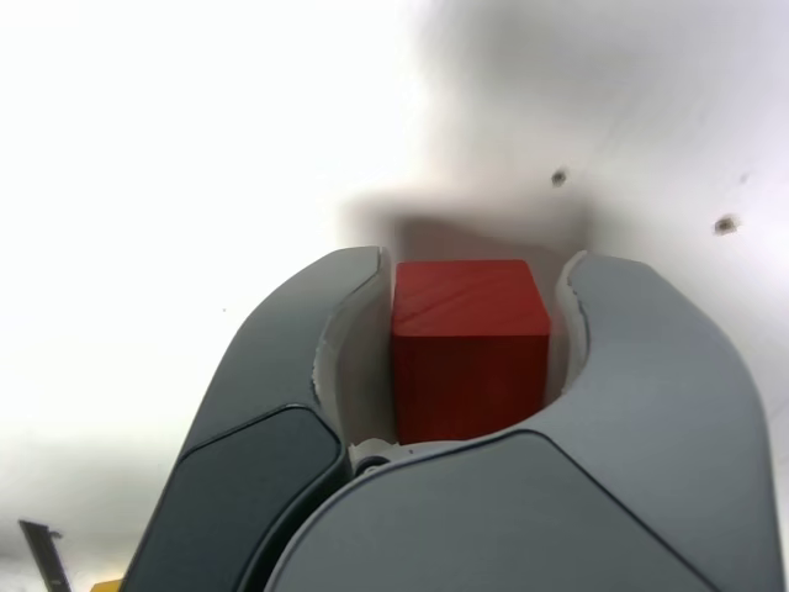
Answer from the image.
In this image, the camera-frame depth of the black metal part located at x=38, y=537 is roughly 33.3 centimeters.
